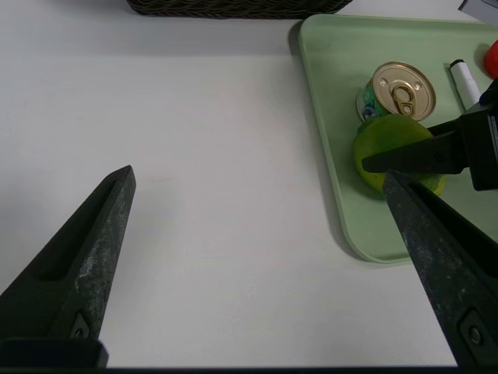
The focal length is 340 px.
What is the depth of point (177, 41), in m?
0.333
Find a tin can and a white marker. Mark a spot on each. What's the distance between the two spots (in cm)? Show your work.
Tin can: at (397, 92), depth ~ 31.3 cm
White marker: at (466, 84), depth ~ 36.4 cm
Offset in the image plane ~ 10.5 cm
Depth offset = 36.4 - 31.3 = 5.1 cm
Straight-line distance = sqrt(offset in the image plane**2 + depth offset**2) = sqrt(10.5**2 + 5.1**2) = 11.7 cm
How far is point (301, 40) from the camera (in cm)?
34.6
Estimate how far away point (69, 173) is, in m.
0.269
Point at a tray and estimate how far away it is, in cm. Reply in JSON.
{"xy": [348, 43], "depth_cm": 37.1}
